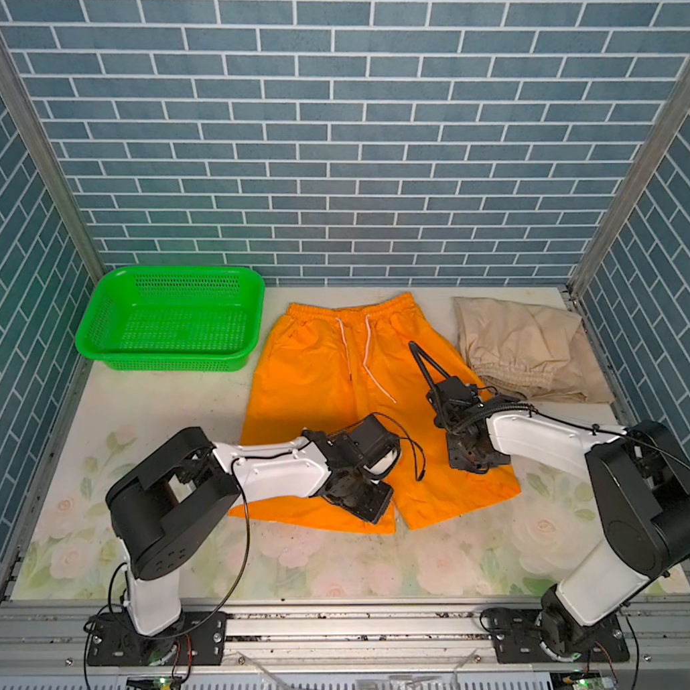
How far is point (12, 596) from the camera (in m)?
0.80
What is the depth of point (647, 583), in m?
0.54
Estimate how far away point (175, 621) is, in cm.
64.7
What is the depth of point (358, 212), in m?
1.12
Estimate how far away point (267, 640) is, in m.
0.77
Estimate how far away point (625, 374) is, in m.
1.09
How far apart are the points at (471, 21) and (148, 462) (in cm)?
83.6
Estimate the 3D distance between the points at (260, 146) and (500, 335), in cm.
65.4
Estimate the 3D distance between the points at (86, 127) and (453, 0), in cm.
70.8
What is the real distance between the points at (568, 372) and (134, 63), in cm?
105.2
